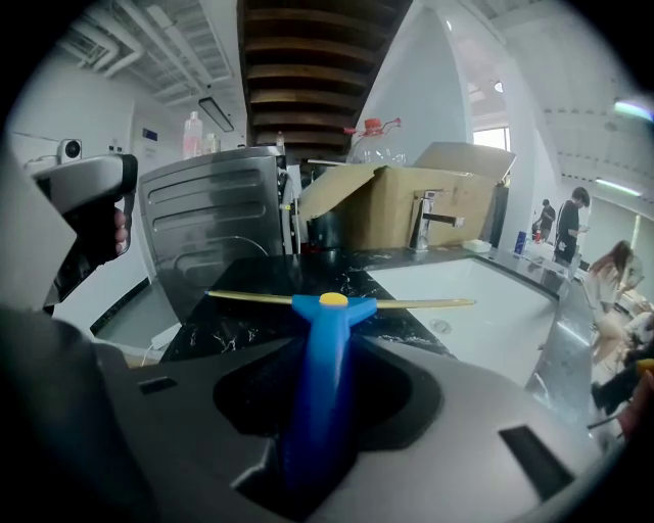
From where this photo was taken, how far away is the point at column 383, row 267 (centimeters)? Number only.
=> 32.5
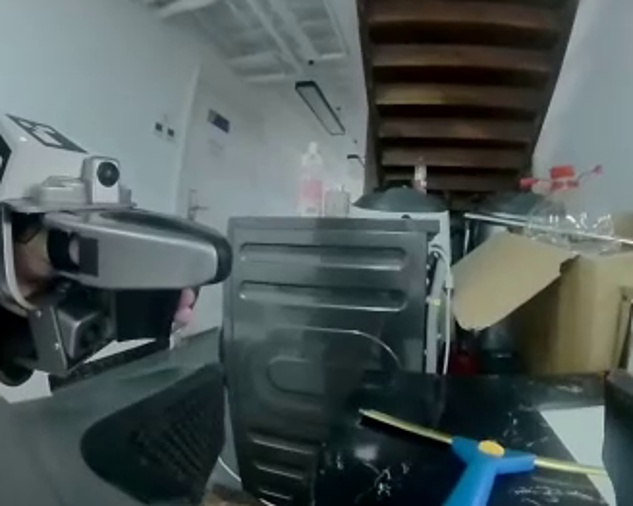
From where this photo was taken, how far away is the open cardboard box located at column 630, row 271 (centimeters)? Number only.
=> 33.0
